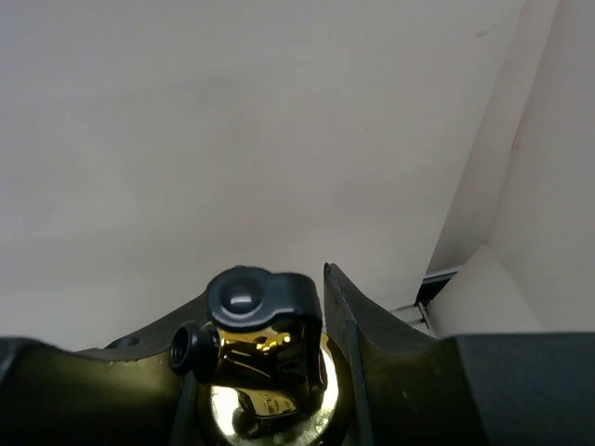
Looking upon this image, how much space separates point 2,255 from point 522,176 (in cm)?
52.1

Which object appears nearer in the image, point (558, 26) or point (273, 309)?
point (273, 309)

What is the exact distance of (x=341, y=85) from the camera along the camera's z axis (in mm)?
283

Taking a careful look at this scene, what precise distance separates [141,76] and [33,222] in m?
0.180

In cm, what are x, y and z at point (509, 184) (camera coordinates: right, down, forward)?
(23.3, -4.6, 40.4)

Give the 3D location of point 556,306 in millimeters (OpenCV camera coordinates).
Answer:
(266, 83, 375)

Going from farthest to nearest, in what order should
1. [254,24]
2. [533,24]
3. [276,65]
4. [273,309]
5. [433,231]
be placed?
[433,231] → [533,24] → [276,65] → [254,24] → [273,309]

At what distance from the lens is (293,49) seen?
25.4 centimetres

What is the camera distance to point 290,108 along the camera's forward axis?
28.9cm

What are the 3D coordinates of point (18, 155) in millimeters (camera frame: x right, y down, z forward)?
(-212, -53, 274)

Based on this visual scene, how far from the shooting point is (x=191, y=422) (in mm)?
71

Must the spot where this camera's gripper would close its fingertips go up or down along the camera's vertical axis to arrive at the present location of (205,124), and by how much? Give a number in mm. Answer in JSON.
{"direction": "up", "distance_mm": 98}

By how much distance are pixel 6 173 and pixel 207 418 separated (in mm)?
303

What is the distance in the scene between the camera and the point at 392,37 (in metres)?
0.261

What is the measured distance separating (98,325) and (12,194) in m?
0.226

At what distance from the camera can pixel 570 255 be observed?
0.340m

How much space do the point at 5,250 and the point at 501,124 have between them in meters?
0.486

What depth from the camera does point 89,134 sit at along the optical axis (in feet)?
0.892

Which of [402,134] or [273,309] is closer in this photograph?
[273,309]

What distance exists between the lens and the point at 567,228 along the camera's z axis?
0.335 metres

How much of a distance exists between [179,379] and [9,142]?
28.8cm

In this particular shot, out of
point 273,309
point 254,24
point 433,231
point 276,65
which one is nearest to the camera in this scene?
point 273,309

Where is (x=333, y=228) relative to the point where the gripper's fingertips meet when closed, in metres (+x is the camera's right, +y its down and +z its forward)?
(0.043, -0.017, 0.263)

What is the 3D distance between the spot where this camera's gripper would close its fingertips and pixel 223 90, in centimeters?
17.4

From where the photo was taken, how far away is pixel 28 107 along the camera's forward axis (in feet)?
0.812

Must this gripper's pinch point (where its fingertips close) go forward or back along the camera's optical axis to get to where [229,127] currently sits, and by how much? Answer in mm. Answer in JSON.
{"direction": "forward", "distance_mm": 142}

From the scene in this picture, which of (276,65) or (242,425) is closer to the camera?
(242,425)
